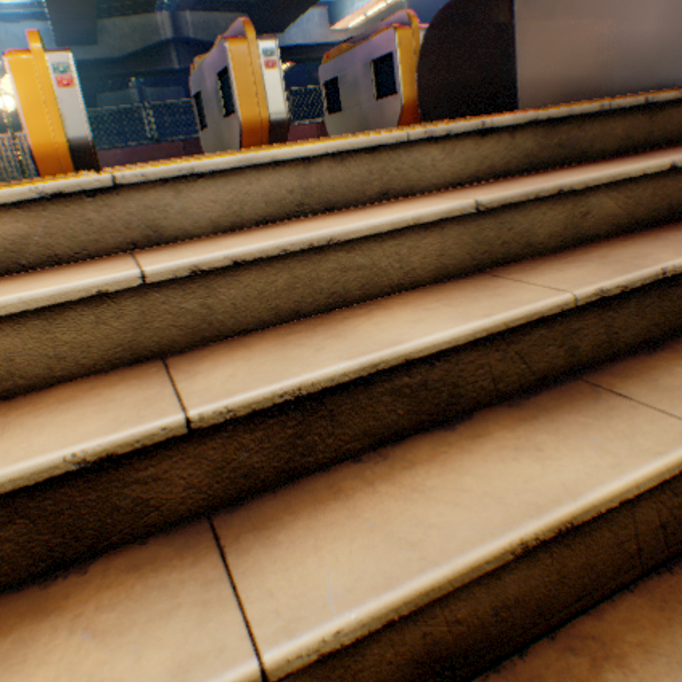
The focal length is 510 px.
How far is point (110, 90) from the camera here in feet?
162

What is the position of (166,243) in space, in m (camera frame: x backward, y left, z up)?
(-1.59, 0.56, 0.32)

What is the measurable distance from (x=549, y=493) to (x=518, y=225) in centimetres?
98

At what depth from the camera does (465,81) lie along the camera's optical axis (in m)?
4.19

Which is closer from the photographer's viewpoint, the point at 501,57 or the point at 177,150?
the point at 501,57

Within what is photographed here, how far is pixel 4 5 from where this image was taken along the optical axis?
2329 centimetres

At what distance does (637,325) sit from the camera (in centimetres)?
155

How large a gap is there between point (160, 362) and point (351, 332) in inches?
19.3

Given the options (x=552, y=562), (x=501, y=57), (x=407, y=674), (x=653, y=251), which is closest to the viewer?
(x=407, y=674)

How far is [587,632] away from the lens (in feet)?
3.57

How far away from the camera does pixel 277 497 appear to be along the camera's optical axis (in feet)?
3.70

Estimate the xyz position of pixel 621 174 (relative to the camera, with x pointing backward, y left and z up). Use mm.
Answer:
(-1836, -996, 602)

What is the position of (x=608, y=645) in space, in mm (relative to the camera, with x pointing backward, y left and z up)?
(-1060, -502, -568)

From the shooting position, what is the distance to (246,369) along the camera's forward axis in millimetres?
1179

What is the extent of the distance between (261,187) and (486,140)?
37.4 inches

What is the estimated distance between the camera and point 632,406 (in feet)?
4.23

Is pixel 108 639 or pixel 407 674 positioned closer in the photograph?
pixel 108 639

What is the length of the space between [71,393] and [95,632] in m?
0.52

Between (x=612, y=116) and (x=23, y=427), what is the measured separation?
98.3 inches

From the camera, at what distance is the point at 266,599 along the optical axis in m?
0.89

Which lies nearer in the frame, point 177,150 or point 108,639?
point 108,639

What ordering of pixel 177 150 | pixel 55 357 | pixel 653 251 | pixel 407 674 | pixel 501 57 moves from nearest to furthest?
pixel 407 674
pixel 55 357
pixel 653 251
pixel 501 57
pixel 177 150

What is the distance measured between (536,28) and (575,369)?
3.06 m
